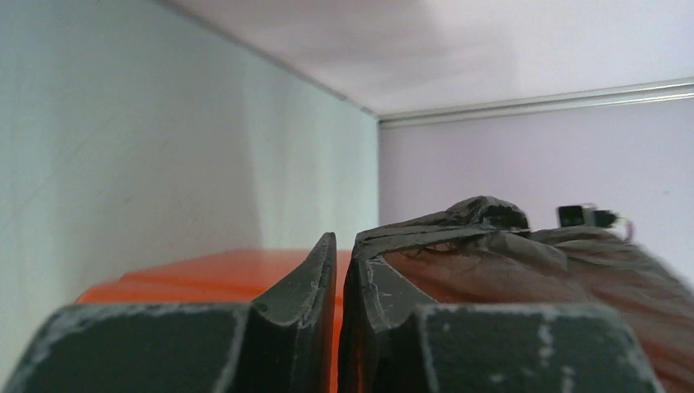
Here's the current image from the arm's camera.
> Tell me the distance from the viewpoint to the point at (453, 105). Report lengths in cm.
~78.1 cm.
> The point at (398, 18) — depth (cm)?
~39.0 cm.
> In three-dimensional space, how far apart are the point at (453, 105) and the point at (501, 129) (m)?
~0.121 m.
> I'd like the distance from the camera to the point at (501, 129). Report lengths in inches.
~31.0 in.
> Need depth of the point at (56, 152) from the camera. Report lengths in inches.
~10.5 in.
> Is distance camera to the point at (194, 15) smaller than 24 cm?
Nope.
